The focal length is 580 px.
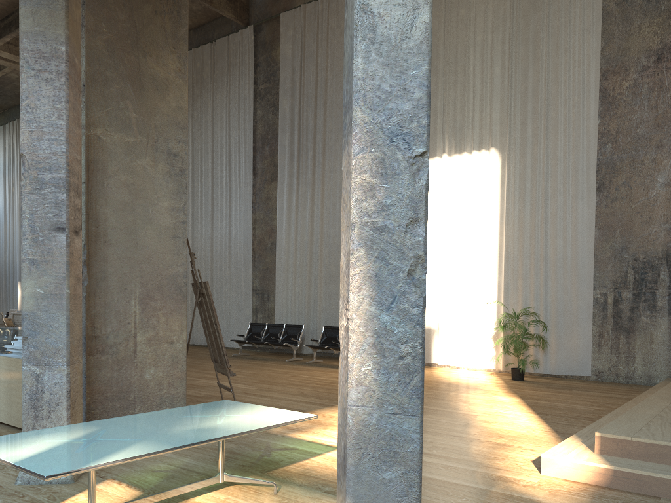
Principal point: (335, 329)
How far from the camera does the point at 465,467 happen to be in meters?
4.68

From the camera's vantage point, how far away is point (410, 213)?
2381mm

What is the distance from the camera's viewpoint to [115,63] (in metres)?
5.14

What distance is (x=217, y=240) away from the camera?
1632 centimetres

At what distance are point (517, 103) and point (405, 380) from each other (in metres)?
10.2

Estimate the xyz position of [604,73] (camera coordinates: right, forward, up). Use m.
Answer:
(4.77, 10.22, 4.55)

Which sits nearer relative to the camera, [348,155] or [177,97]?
[348,155]

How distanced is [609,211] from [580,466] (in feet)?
24.0

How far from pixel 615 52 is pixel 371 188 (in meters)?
10.1

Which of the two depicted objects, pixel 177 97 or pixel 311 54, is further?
pixel 311 54

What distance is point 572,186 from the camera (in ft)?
34.3

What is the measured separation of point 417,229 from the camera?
240cm

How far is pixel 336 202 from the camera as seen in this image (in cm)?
1371

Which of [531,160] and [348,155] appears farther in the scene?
[531,160]

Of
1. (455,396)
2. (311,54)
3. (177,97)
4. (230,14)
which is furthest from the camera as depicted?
(230,14)

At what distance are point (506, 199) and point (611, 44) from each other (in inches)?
122

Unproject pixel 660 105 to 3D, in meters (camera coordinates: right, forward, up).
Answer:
(5.47, 9.71, 3.77)

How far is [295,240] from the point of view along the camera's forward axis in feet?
47.4

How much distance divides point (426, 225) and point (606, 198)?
9.21 metres

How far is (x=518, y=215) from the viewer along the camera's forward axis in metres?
11.1

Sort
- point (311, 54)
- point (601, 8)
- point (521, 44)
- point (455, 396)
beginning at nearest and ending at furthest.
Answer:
point (455, 396)
point (601, 8)
point (521, 44)
point (311, 54)

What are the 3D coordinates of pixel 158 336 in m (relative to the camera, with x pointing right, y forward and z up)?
(-1.72, 5.61, -0.07)

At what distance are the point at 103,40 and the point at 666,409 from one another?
626cm
